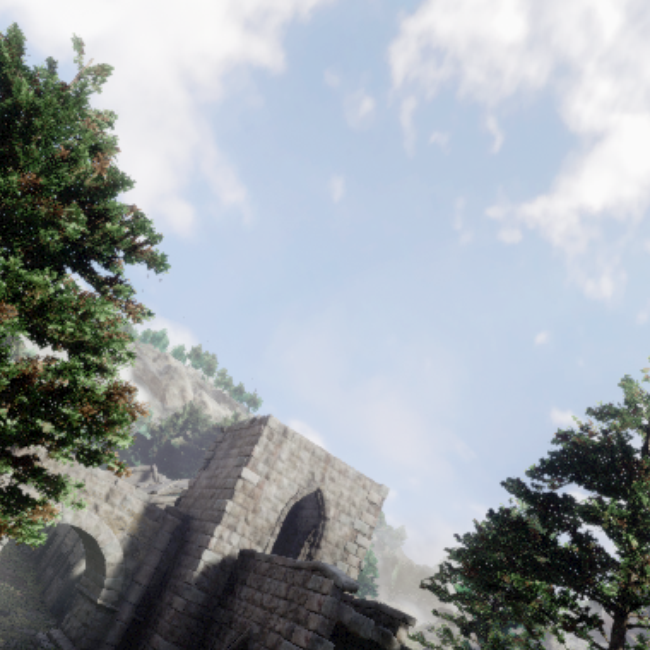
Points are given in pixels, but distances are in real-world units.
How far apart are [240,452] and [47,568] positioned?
52.3ft

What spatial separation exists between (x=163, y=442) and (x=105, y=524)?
3828 centimetres

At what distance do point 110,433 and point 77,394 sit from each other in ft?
1.73

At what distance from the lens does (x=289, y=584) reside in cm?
1405

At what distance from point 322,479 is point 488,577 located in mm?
9076

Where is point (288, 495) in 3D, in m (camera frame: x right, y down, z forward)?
(-1.33, 6.18, 18.85)

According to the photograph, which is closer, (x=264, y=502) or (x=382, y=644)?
(x=382, y=644)

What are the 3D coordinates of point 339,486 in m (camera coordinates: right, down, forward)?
(0.52, 6.24, 20.11)

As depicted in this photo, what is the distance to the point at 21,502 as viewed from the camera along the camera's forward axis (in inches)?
290

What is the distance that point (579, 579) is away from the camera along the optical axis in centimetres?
1239

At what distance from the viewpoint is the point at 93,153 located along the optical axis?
6.91 metres

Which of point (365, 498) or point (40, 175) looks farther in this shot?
point (365, 498)

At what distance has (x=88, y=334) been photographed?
20.0 feet

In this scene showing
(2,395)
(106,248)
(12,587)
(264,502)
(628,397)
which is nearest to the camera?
(2,395)

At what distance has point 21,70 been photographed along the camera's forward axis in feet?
22.0

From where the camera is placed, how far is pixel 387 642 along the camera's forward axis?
14.0 m

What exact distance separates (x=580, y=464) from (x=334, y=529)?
32.8ft

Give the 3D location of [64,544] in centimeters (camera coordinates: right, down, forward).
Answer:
(-1403, 1193, 2753)

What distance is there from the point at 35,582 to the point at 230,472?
16060mm

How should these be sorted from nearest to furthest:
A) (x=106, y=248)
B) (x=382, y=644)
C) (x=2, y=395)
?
1. (x=2, y=395)
2. (x=106, y=248)
3. (x=382, y=644)

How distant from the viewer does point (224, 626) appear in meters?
15.3

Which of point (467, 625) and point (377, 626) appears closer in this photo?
point (377, 626)

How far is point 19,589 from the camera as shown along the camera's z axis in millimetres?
24338
